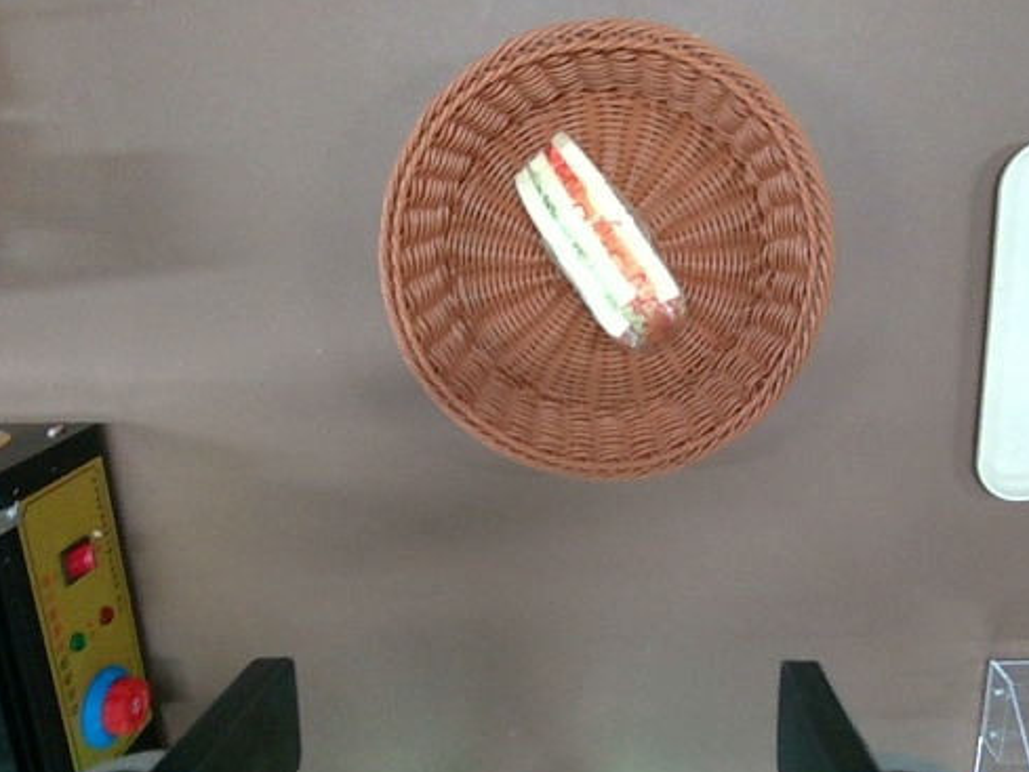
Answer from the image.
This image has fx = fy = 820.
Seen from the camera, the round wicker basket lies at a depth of 22 inches.
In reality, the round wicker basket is 11 inches wide.
